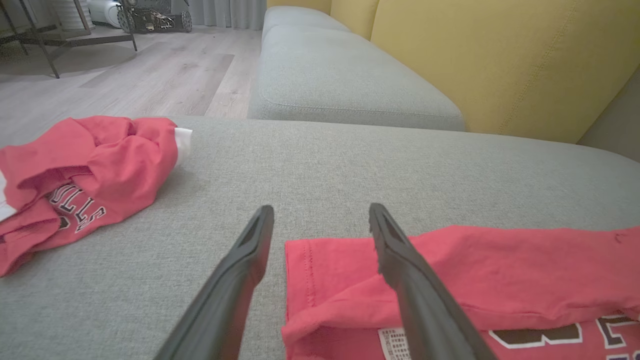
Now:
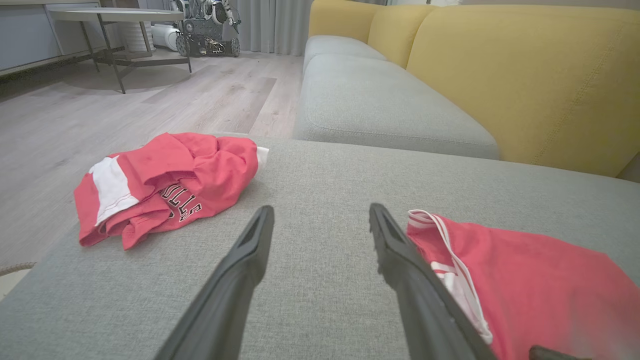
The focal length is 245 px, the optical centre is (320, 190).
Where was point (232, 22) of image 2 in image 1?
out of view
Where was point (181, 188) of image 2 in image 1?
[75, 188]
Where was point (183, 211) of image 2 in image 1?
[81, 218]
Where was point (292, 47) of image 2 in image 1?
[251, 21]
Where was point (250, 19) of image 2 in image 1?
out of view
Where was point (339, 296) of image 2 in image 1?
[281, 314]
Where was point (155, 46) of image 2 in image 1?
[94, 23]
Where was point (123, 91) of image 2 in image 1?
[56, 75]
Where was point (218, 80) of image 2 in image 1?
[168, 58]
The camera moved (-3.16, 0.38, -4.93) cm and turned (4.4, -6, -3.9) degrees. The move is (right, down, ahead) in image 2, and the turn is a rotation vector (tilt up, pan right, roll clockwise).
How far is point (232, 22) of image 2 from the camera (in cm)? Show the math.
In image 1: out of view, so can't triangulate
Depth ~ 278.1 cm
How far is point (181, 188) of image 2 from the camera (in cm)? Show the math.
In image 1: (75, 188)
Lens distortion: too large to triangulate
Depth ~ 26.3 cm
